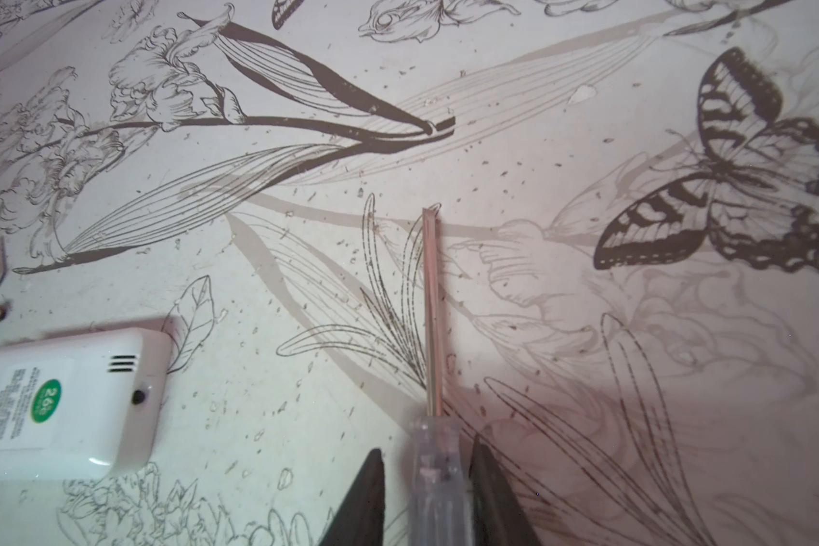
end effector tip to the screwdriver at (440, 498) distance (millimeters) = 9
